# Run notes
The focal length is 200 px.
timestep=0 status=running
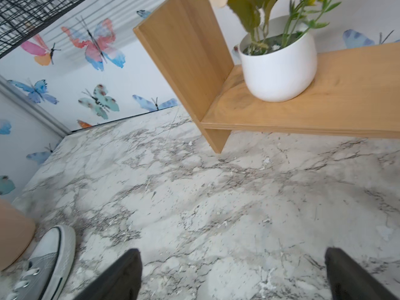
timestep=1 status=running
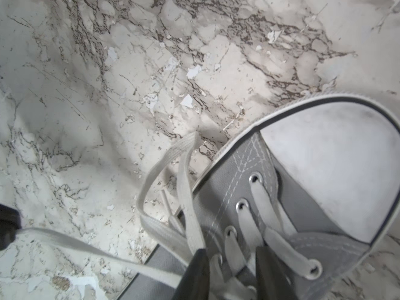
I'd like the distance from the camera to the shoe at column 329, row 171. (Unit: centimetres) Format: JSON {"result_cm": 8.4}
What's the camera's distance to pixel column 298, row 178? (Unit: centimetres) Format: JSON {"result_cm": 8.9}
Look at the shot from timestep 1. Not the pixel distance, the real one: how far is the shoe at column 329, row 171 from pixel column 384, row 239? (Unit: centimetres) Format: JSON {"result_cm": 7.0}
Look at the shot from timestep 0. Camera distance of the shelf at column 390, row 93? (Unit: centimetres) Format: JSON {"result_cm": 19.5}
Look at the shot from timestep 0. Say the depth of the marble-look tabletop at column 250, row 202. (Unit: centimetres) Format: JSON {"result_cm": 28.8}
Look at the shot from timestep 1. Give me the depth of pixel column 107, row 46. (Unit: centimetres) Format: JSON {"result_cm": 19.8}
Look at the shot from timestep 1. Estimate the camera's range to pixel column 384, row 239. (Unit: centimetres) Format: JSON {"result_cm": 10.7}
